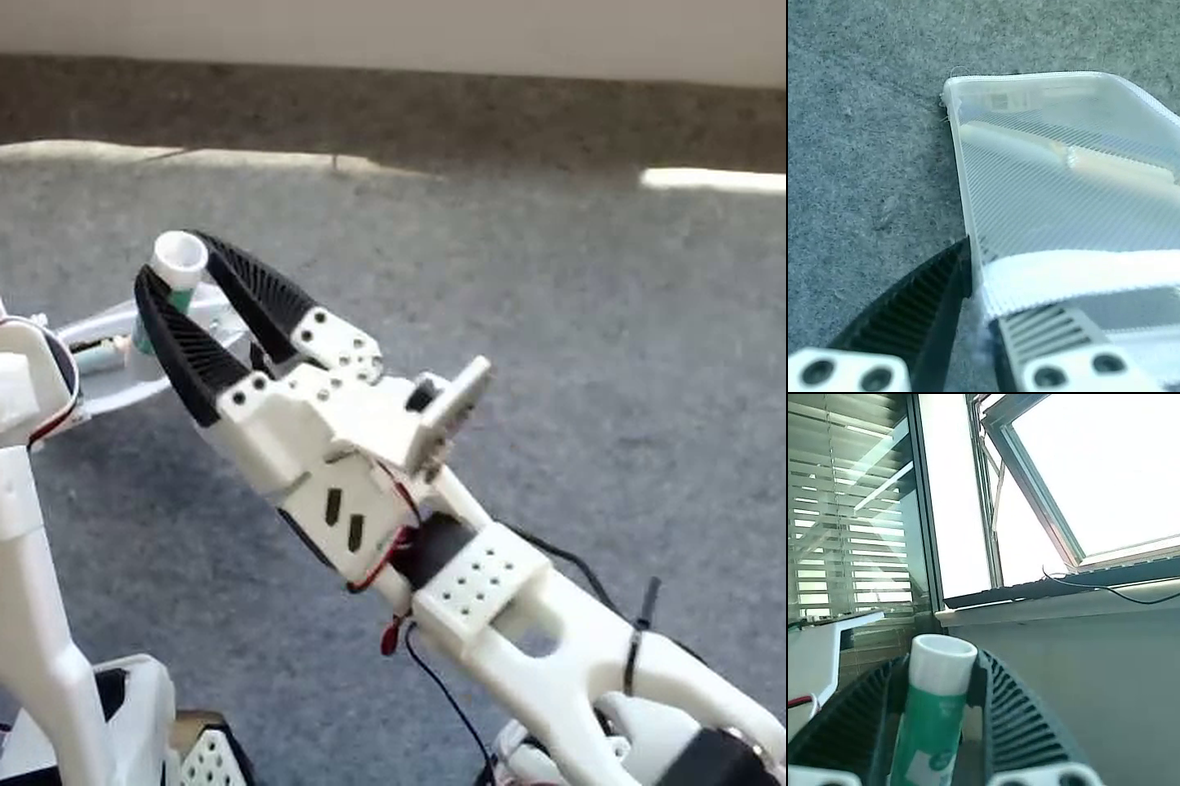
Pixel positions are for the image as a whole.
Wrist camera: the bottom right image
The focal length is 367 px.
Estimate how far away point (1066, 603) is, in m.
0.479
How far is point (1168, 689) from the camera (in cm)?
41.7
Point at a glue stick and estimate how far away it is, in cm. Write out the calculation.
Pixel: (932, 713)
Opposite edges: (905, 708), (963, 718)
Span in pixels = sqrt((963 - 905)^2 + (718 - 708)^2) = 59 px
Actual span: about 2.0 cm
Depth = focal length * actual span / span in pixels = 367 * 2.0 / 59 = 12.4 cm
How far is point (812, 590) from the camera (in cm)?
65.5
